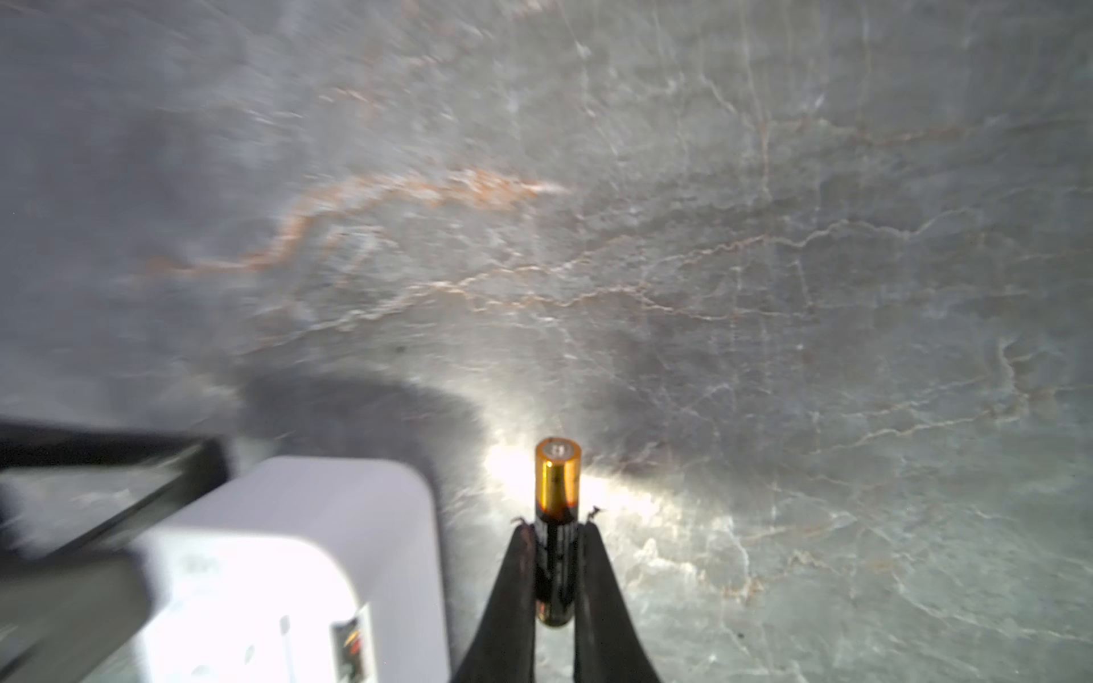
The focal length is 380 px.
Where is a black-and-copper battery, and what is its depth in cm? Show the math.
Pixel: (555, 451)
Edges: (558, 437), (558, 626)
Span in pixels = 626 - 437 = 189 px
Real span ≈ 4.1 cm
Distance from the camera = focal length · real span / span in pixels = 380 · 4.1 / 189 = 8.2 cm
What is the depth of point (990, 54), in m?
0.095
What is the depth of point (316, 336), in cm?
14.1
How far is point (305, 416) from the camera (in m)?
0.147
